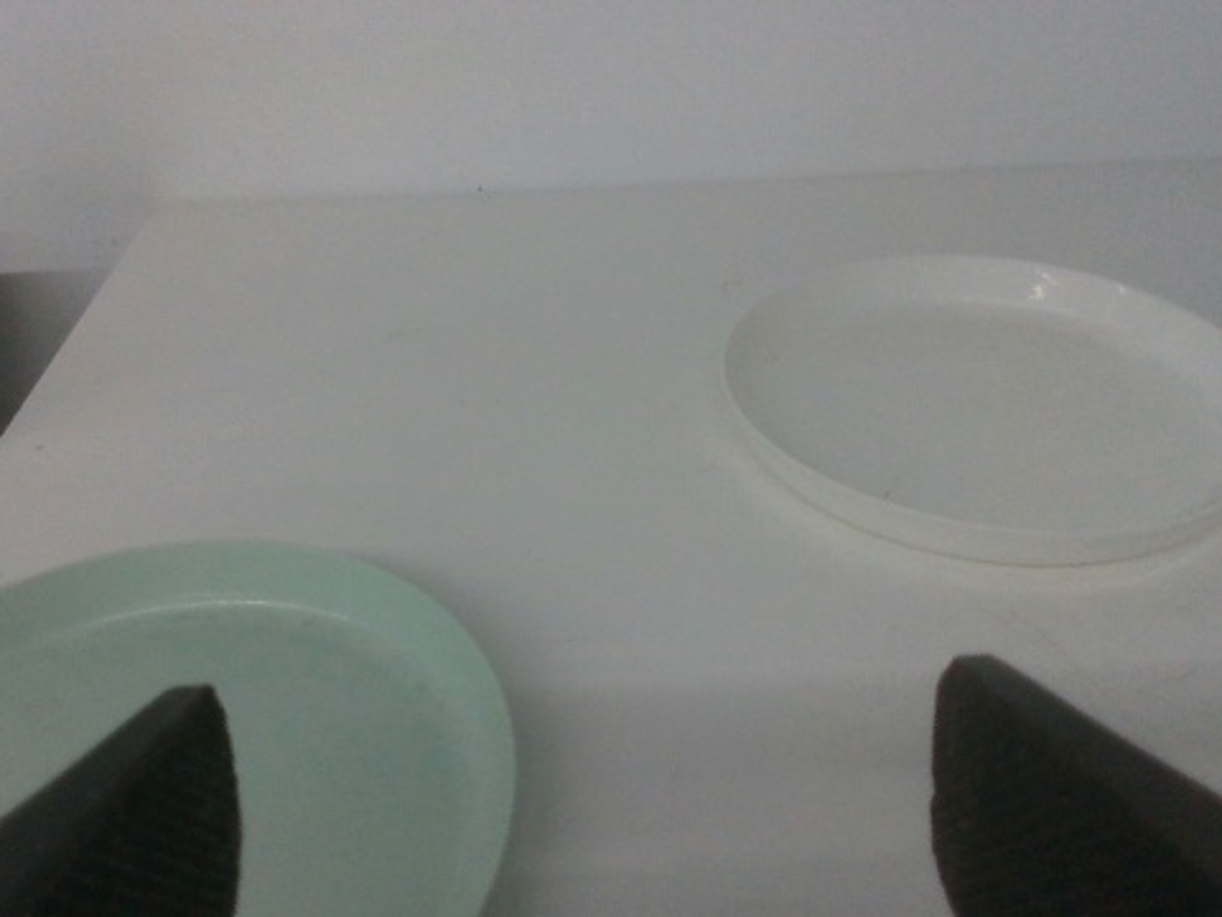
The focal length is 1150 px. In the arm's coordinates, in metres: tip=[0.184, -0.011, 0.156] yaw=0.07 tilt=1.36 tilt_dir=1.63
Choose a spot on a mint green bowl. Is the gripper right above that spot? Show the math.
Mint green bowl: at (344, 666)
Going straight down, the gripper lands: below the picture
Offset right in the picture ≈ -0.065 m
Offset up in the picture ≈ 0.163 m
Picture right, in the arm's axes = (cos(yaw), sin(yaw)) = (cos(0.07), sin(0.07)) = (0.998, 0.070)
Picture up, in the arm's axes = (-sin(yaw), cos(yaw)) = (-0.070, 0.998)
Move = offset right × picture right + offset up × picture up = -0.065 × (0.998, 0.070) + 0.163 × (-0.070, 0.998) = (-0.076, 0.158) m
Target = tip + move = (0.184, -0.011) + (-0.076, 0.158) = (0.108, 0.147) m
Distance to move = √((-0.076)² + 0.158²) = 0.175 m
Lined up (within 0.02 m)? 0.175 ≥ 0.02, so no
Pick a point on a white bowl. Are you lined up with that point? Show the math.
White bowl: at (991, 403)
Going straight down, the gripper lands: below the picture
Offset right in the picture ≈ 0.160 m
Offset up in the picture ≈ 0.288 m
Picture right, in the arm's axes = (cos(yaw), sin(yaw)) = (cos(0.07), sin(0.07)) = (0.998, 0.070)
Picture up, in the arm's axes = (-sin(yaw), cos(yaw)) = (-0.070, 0.998)
Move = offset right × picture right + offset up × picture up = 0.160 × (0.998, 0.070) + 0.288 × (-0.070, 0.998) = (0.140, 0.299) m
Target = tip + move = (0.184, -0.011) + (0.140, 0.299) = (0.324, 0.288) m
Distance to move = √(0.140² + 0.299²) = 0.330 m
Lined up (within 0.02 m)? 0.330 ≥ 0.02, so no
